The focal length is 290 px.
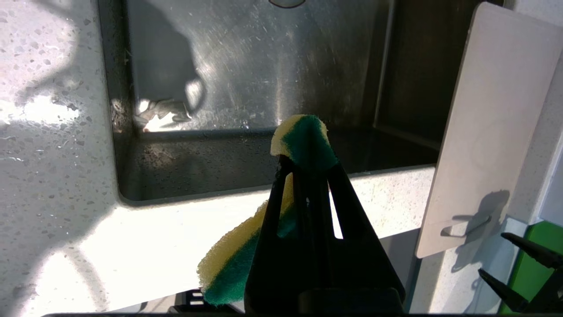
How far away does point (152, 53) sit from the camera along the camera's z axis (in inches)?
15.78

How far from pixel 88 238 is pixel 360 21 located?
21.26 inches

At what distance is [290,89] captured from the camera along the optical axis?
0.506m

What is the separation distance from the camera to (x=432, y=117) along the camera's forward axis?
18.75 inches

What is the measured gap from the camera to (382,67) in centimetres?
56.3

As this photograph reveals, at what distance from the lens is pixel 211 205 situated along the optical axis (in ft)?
0.896

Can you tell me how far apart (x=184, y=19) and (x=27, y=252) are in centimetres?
34.2

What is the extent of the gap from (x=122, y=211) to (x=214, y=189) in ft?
0.273

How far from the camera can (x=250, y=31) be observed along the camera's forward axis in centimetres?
45.3

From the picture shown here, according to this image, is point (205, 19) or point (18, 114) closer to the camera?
point (18, 114)

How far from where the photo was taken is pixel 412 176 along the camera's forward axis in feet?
1.228

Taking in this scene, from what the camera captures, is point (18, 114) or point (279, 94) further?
point (279, 94)

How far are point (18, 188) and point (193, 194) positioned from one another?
5.01 inches

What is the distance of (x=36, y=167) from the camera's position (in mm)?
205

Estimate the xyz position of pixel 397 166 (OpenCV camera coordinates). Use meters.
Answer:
(0.158, 0.004, 0.389)

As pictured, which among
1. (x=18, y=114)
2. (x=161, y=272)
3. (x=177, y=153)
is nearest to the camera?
(x=18, y=114)

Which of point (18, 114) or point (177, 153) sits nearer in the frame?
point (18, 114)

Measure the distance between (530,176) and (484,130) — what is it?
180mm

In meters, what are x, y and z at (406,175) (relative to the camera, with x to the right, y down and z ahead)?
(0.162, 0.016, 0.369)

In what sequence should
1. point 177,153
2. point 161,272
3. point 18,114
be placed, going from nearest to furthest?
1. point 18,114
2. point 161,272
3. point 177,153

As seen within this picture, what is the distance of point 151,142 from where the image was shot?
15.89 inches

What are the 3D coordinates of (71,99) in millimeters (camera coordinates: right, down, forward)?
(-152, -46, 204)

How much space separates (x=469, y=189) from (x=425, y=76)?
200mm
